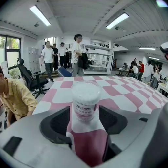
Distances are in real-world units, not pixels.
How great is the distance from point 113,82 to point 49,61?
2.464 meters

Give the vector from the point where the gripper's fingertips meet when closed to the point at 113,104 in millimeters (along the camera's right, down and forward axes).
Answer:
(87, 16, 34)

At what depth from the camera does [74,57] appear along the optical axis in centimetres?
133.3

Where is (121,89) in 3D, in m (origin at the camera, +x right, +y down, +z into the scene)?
(0.200, 0.031, 0.224)

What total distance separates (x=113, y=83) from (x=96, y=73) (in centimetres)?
306.0

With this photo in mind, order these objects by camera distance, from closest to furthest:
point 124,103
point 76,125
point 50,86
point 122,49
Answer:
point 76,125, point 124,103, point 50,86, point 122,49

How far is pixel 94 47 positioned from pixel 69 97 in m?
3.639

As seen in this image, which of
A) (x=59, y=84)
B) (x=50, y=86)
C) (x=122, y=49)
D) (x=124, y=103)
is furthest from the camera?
(x=122, y=49)

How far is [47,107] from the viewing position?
0.123m

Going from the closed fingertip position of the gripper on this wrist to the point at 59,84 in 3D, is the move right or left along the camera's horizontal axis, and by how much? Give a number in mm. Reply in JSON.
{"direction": "left", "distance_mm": 152}

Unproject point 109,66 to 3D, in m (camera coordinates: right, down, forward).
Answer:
(2.081, -1.456, 3.589)

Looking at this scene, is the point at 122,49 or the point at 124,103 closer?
the point at 124,103

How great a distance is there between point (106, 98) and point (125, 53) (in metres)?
7.842

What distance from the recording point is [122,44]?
2888mm

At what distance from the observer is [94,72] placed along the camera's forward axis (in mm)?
3205

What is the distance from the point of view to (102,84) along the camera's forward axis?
28.1 centimetres

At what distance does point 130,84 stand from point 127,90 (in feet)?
0.404

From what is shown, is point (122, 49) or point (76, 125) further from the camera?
point (122, 49)

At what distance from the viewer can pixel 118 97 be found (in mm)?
170

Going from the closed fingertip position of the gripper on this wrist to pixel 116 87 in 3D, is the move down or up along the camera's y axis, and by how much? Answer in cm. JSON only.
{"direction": "up", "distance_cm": 3.4}

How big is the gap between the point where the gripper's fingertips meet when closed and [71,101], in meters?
0.073

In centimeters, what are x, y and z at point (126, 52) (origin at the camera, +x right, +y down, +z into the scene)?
(530.8, -394.9, 443.2)

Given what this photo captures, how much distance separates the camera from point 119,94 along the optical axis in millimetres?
189

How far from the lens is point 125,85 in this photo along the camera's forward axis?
0.883 feet

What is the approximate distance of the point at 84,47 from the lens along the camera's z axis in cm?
240.0

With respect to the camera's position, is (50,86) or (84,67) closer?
(84,67)

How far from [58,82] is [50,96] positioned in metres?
0.137
